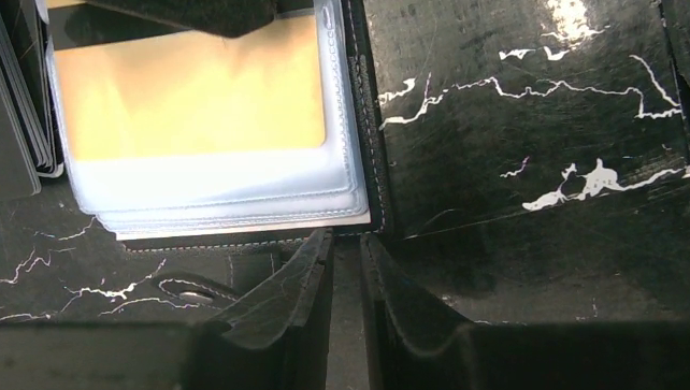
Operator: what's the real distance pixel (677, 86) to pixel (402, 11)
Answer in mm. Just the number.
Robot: 76
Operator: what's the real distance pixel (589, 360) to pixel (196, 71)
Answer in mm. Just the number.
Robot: 127
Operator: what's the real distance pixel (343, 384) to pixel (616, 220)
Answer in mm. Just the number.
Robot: 107
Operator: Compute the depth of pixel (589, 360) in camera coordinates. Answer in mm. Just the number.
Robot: 32
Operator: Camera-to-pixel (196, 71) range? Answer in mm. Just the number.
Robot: 134
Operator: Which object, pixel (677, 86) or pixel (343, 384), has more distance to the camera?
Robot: pixel (343, 384)
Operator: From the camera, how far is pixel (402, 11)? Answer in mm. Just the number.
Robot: 130
